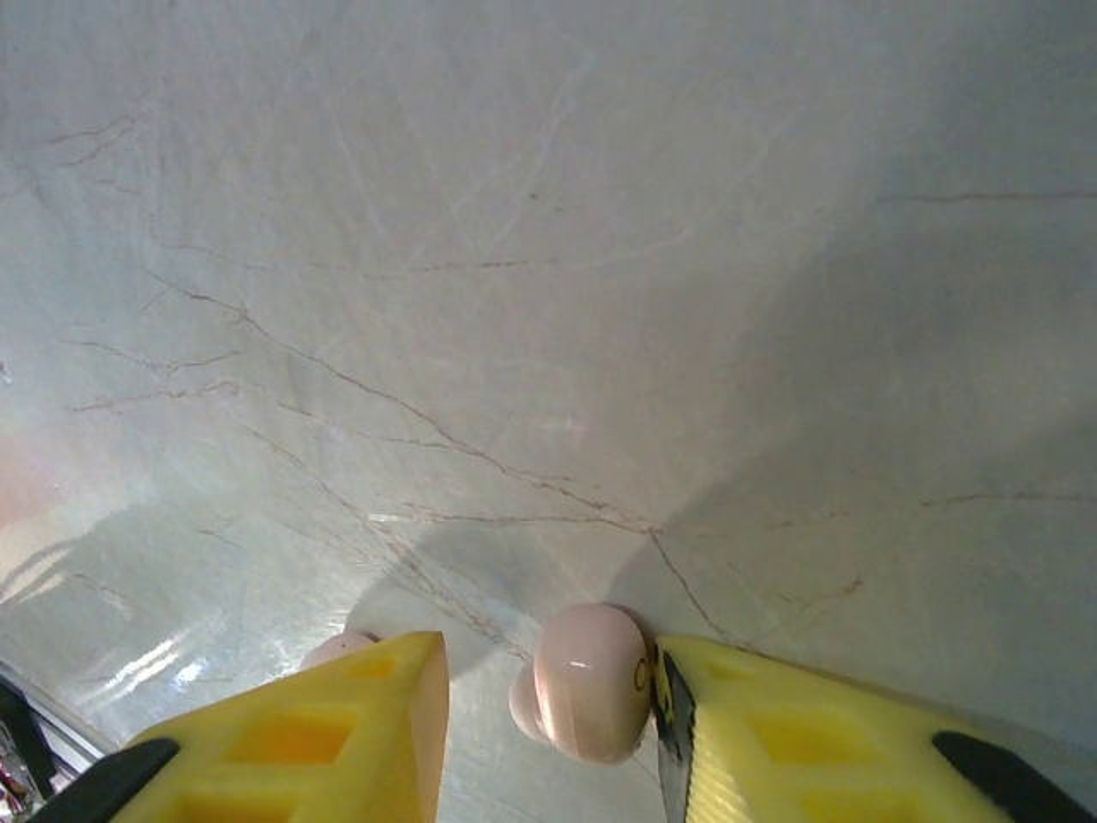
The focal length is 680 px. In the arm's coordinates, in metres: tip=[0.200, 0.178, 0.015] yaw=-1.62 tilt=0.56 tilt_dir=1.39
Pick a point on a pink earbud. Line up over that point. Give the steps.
Pink earbud: pixel (580, 702)
Where the gripper would land: (551, 667)
Error right in the picture ≈ 0.007 m
Error up in the picture ≈ 0.001 m
Picture right, in the arm's axes = (cos(yaw), sin(yaw)) = (cos(-1.62), sin(-1.62)) = (-0.049, -0.999)
Picture up, in the arm's axes = (-sin(yaw), cos(yaw)) = (0.999, -0.049)
Move = error right × picture right + error up × picture up = 0.007 × (-0.049, -0.999) + 0.001 × (0.999, -0.049) = (0.001, -0.007) m
Goal = tip + move = (0.200, 0.178) + (0.001, -0.007) = (0.201, 0.171) m
Length of the move = √(0.001² + (-0.007)²) = 0.007 m
Lined up before the move (within 0.02 m)? 0.007 < 0.02, so yes
